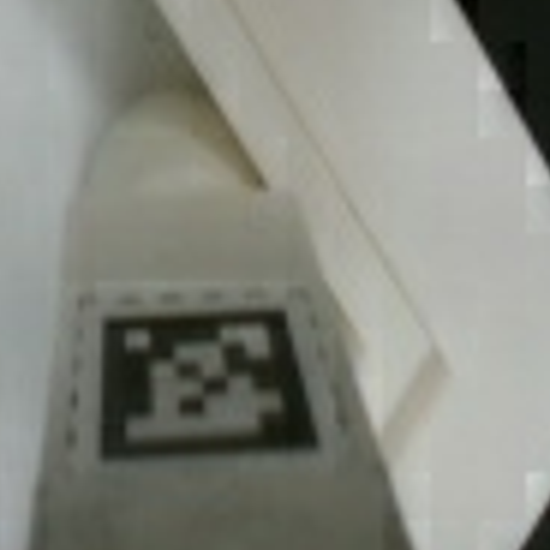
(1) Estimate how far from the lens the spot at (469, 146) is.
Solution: about 0.136 m
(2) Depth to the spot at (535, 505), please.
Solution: about 0.149 m
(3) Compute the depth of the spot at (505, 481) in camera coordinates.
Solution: about 0.147 m
